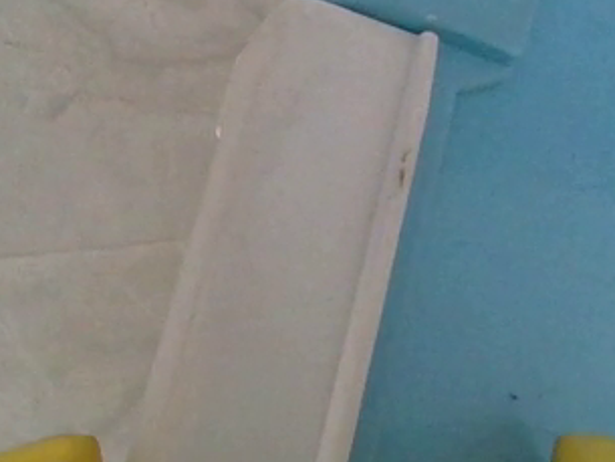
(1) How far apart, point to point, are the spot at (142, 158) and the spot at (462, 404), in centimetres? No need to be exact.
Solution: 19 centimetres
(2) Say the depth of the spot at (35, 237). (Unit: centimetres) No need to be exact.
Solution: 25 centimetres
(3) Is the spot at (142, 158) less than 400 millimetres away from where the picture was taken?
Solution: Yes
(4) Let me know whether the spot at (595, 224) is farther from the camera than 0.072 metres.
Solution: Yes
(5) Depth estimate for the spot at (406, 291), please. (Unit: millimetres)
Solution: 89 millimetres
